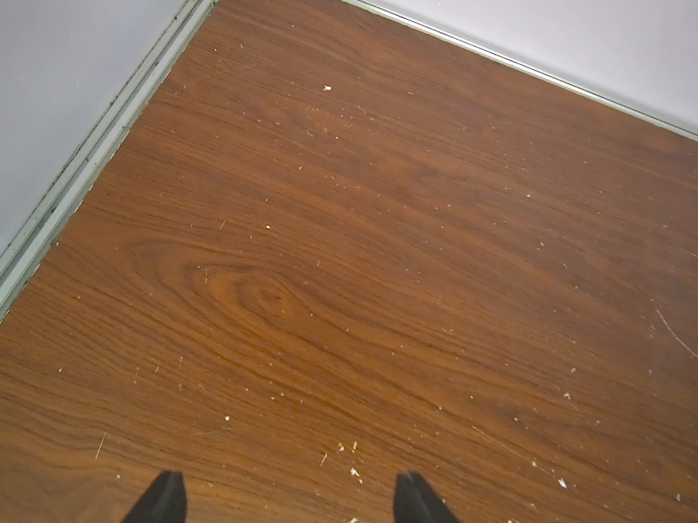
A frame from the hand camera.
From the camera, the spot at pixel 537,214 is more distant than the spot at pixel 365,383 by 0.110m.
From the camera, the spot at pixel 664,401 is more distant than the spot at pixel 423,501 by 0.282m.
From the camera, the spot at pixel 538,392 is more distant than the spot at pixel 21,295 by 0.089m.
The camera's distance to the spot at pixel 556,217 comes out to 0.410m.
The real-world distance between the spot at pixel 365,383 and the spot at pixel 21,295 is approximately 0.280m.
From the spot at pixel 556,217 to the spot at pixel 664,401 it is 0.176m.
The distance of the spot at pixel 537,214 from the spot at pixel 538,392 is about 0.167m.
